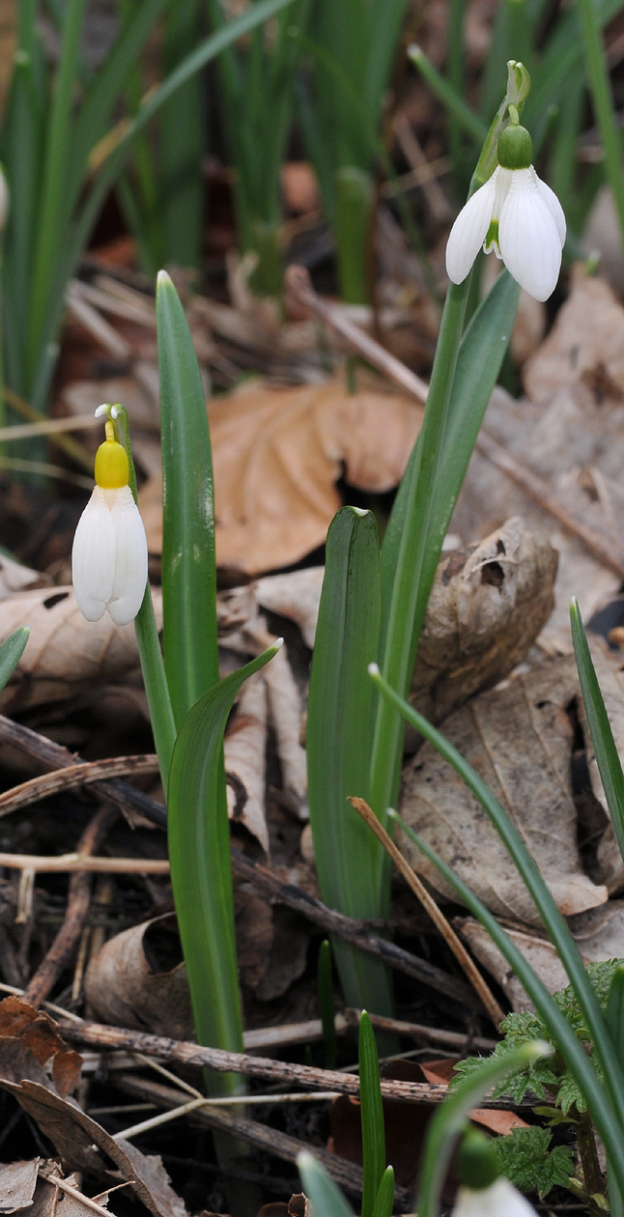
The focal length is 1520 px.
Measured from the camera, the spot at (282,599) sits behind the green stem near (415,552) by 4 in.
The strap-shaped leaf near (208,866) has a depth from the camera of 10 in.
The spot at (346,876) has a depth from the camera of 11 in.
